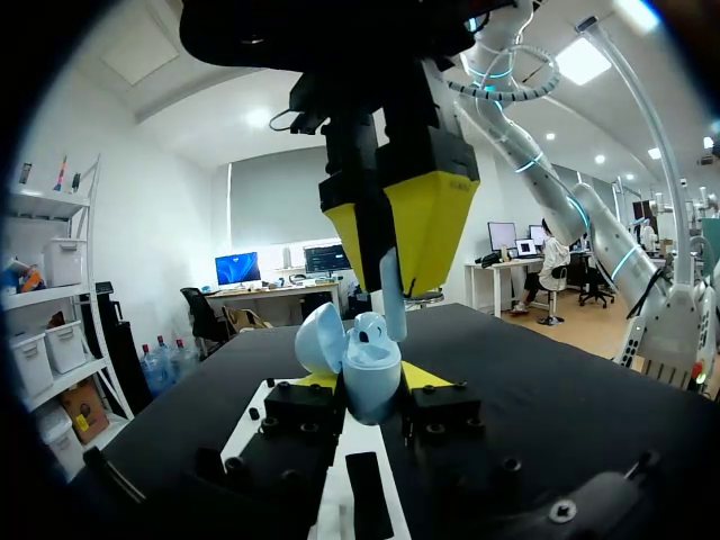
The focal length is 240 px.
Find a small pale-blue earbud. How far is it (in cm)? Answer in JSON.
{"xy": [392, 295], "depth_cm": 8.0}
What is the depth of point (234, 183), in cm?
257.6
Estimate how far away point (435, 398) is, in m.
0.07
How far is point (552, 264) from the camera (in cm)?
167.8
